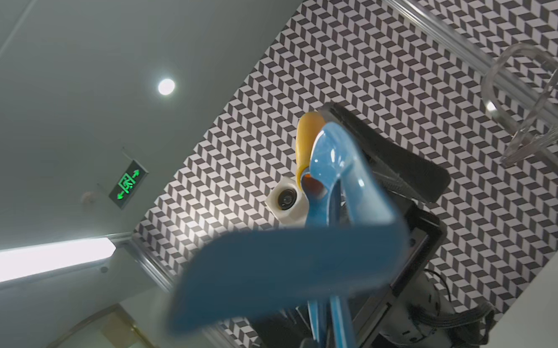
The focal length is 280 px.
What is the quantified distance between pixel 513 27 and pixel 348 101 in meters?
0.380

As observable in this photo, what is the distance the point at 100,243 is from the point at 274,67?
0.740 m

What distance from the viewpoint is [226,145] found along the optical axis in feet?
2.846

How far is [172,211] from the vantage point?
3.002ft

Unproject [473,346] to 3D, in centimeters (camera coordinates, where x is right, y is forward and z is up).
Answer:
(16.0, 21.2, -13.3)

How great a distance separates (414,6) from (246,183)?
2.086ft

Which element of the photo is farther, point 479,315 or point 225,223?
point 225,223

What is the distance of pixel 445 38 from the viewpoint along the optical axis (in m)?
0.695

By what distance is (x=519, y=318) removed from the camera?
551 millimetres

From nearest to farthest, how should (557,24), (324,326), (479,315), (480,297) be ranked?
(324,326) < (479,315) < (557,24) < (480,297)

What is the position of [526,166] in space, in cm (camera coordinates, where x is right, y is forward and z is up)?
(63.0, 65.8, 1.8)

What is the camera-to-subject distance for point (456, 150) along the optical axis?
70.3 centimetres

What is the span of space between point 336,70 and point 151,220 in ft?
2.355

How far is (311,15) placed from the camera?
0.813 meters

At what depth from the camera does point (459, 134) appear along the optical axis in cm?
70.2

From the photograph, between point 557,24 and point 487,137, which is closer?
point 557,24

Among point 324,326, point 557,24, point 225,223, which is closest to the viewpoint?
point 324,326

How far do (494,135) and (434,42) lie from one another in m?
0.275

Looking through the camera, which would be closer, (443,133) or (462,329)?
(462,329)

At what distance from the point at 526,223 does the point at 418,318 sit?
2.277 ft

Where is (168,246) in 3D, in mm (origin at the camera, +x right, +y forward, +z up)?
(-344, 915, -218)

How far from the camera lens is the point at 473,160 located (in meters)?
0.692

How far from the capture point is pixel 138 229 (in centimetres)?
95.0
